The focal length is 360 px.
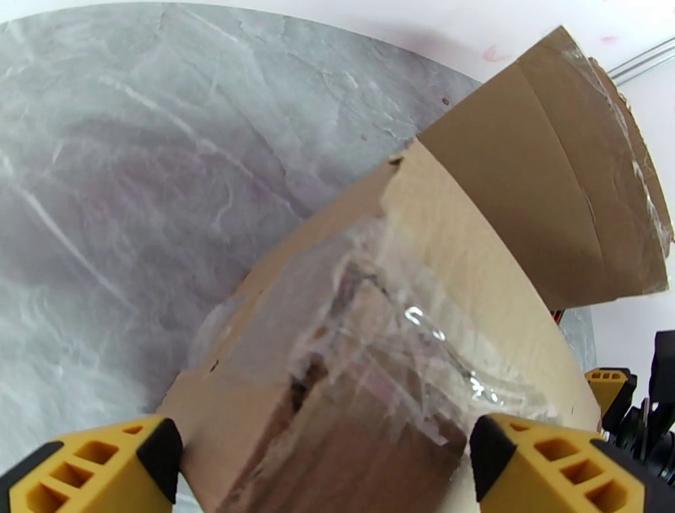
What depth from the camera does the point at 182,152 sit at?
24.1 cm

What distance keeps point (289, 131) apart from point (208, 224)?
0.115 meters

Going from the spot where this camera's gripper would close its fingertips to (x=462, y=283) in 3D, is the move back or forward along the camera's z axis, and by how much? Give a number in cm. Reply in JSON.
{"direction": "forward", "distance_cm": 2.7}

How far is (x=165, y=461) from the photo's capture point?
79 mm

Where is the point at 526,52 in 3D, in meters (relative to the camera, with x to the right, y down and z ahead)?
(0.171, -0.183, 0.226)

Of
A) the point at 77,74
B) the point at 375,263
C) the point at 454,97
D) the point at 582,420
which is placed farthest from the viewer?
the point at 454,97

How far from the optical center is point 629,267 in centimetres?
21.3

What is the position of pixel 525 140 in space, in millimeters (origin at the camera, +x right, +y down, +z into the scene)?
(177, -112, 270)

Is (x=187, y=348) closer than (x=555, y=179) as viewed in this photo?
Yes

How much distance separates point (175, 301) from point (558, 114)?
0.330 meters

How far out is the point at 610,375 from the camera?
23.9 cm

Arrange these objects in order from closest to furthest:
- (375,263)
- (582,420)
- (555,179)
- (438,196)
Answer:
1. (375,263)
2. (438,196)
3. (582,420)
4. (555,179)

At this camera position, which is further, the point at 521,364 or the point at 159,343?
the point at 159,343

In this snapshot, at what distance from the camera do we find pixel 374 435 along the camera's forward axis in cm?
8.6

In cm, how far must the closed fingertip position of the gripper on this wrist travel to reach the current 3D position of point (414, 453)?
2.4

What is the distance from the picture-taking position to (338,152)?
31.7 centimetres

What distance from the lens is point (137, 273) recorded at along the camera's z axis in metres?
0.207

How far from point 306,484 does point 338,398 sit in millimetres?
24

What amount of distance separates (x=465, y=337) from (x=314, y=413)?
5.9 cm

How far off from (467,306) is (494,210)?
0.841ft

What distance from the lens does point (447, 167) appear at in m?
0.365

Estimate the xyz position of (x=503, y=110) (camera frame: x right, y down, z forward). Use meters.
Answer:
(0.161, -0.143, 0.276)

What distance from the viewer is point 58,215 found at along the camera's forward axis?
0.602 ft

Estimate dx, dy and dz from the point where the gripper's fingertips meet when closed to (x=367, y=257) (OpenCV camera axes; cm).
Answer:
(0.8, -5.0, 0.9)

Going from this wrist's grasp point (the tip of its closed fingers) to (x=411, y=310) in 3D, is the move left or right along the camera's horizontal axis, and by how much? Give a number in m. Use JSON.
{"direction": "right", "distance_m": 0.022}

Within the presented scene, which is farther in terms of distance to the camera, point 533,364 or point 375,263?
point 533,364

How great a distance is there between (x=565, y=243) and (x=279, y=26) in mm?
368
